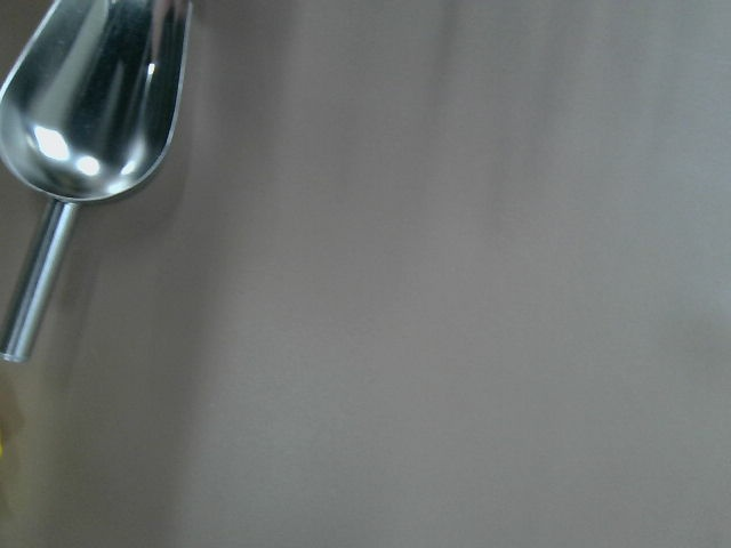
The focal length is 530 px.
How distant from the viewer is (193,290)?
13.59 inches

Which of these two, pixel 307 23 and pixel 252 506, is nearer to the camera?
pixel 307 23

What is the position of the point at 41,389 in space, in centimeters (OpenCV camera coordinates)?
(-21.3, 7.7, 34.4)

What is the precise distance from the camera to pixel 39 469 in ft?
1.147

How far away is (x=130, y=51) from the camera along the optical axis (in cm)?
30.9

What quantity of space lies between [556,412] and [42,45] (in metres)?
0.394

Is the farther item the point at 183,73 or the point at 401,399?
the point at 401,399

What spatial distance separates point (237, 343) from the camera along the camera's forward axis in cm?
35.0

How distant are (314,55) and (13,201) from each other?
0.210 metres

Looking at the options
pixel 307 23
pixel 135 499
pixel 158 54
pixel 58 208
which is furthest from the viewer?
pixel 135 499

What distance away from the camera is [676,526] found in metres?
0.383

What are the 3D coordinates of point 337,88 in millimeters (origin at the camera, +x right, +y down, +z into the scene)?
(-19, -118, 338)

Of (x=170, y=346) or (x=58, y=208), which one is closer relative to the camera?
(x=58, y=208)

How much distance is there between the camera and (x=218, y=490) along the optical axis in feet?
1.179

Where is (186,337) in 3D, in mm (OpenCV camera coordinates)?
(-119, 43, 348)

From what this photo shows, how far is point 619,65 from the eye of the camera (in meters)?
0.347

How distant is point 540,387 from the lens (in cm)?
36.6

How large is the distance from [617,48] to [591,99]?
3.7 cm

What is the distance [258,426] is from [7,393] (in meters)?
0.164

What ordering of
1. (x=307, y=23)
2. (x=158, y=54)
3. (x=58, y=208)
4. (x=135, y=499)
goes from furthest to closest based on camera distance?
(x=135, y=499), (x=307, y=23), (x=158, y=54), (x=58, y=208)

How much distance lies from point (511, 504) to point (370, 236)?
0.213 m

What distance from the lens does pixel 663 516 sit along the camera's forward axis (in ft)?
1.251

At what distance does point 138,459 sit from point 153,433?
0.069ft
